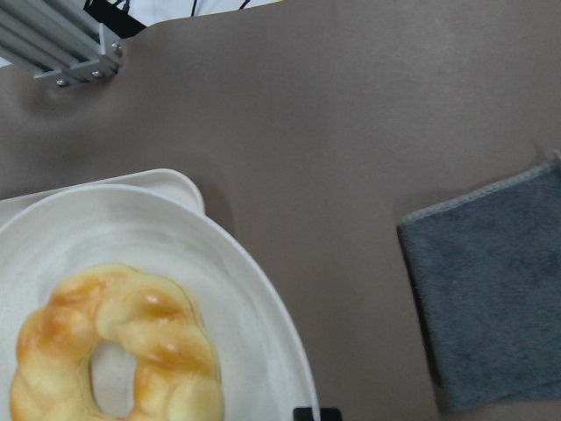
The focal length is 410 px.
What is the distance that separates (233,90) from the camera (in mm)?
316

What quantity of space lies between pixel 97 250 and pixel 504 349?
0.795ft

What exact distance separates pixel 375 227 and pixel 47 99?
29.8 cm

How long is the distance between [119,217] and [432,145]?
0.678 ft

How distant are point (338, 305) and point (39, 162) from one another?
0.277 meters

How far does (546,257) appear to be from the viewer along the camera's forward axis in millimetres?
248

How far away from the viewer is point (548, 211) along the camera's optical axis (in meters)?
0.251

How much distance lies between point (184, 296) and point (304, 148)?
15.2 cm

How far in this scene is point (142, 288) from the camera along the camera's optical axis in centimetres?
18.5

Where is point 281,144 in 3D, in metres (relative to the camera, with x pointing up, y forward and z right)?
(0.049, 0.303, 0.000)

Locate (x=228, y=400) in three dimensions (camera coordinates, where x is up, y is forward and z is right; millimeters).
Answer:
(-90, 191, -25)

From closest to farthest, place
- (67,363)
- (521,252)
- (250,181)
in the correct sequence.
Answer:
1. (67,363)
2. (521,252)
3. (250,181)

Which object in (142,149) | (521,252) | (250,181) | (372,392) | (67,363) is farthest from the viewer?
(142,149)

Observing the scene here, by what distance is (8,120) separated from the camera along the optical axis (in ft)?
1.176

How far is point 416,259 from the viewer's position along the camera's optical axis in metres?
0.264

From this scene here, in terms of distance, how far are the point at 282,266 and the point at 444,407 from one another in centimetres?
13.9

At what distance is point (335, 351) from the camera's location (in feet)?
0.916

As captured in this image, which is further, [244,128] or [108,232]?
[244,128]

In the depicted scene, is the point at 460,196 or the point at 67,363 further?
the point at 460,196

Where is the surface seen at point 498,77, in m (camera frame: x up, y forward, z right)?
(0.090, 0.275, 0.147)

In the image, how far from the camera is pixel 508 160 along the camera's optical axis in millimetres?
268

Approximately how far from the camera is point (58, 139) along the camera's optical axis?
0.345 metres

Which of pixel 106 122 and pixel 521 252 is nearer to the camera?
pixel 521 252
